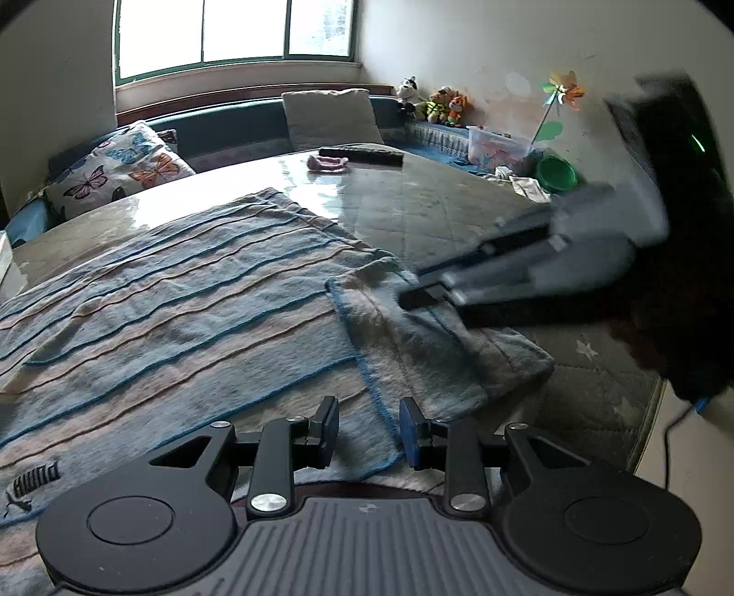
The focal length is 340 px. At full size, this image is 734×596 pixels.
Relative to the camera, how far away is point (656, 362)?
0.446 feet

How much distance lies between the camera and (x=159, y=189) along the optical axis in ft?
1.543

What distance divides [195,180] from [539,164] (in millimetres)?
1807

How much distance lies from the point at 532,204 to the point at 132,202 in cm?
65.8

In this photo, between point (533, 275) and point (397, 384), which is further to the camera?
point (397, 384)

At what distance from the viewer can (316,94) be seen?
1.681 m

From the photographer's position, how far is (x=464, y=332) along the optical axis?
22.4cm

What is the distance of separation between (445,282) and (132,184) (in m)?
1.493

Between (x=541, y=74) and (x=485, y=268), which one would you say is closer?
(x=485, y=268)

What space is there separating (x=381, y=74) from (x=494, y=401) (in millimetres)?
3067

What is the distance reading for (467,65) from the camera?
5.758 ft

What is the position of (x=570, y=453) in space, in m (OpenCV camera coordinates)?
(0.052, 0.034, 0.073)

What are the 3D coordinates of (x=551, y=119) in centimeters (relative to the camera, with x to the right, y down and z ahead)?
(101.3, -113.3, 147.1)

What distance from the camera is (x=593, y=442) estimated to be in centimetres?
17.2

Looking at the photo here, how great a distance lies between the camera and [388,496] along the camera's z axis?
0.142 meters

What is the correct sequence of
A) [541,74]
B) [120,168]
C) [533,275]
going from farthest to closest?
[541,74] → [120,168] → [533,275]

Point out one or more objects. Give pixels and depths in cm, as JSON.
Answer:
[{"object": "glossy quilted tabletop", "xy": [440, 211], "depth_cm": 42.3}]

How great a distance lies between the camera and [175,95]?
5.587ft
